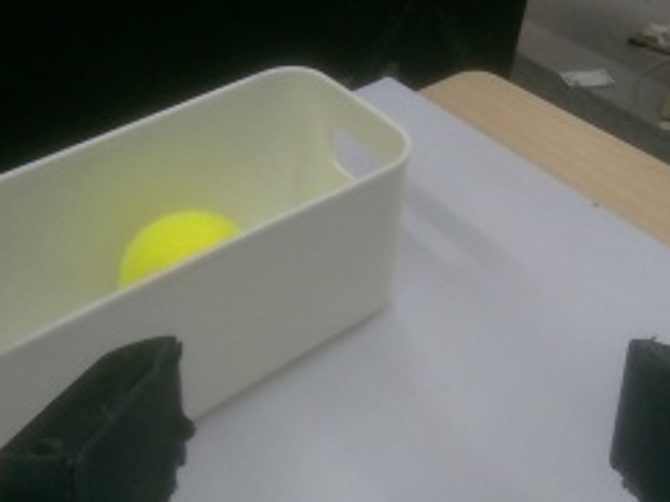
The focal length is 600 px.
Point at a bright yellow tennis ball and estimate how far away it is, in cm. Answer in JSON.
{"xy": [183, 233], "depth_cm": 27.0}
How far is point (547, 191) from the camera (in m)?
0.38
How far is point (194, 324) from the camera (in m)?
0.23
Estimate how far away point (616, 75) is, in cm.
171.1
